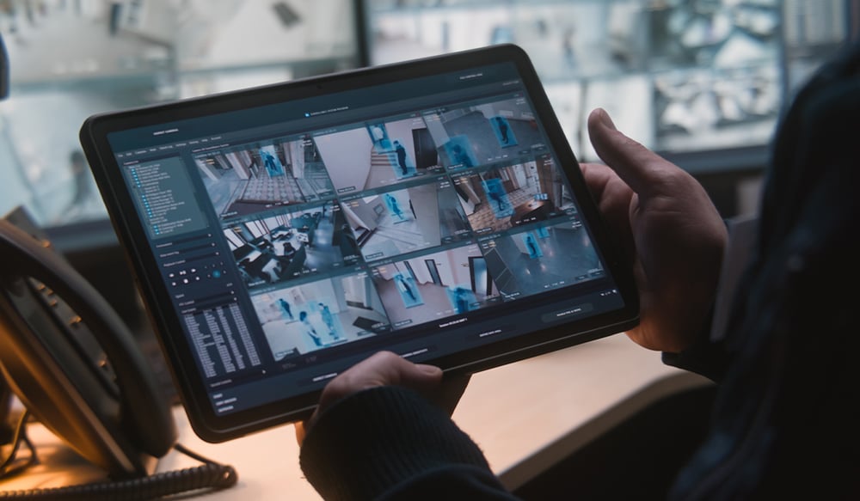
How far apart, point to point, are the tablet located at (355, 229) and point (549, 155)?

5.3 inches

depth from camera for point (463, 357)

28.7 inches

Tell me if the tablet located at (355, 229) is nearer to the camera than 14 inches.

no

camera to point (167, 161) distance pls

28.2 inches

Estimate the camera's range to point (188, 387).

27.1 inches

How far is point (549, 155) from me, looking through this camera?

30.9 inches

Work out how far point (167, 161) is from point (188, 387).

4.9 inches

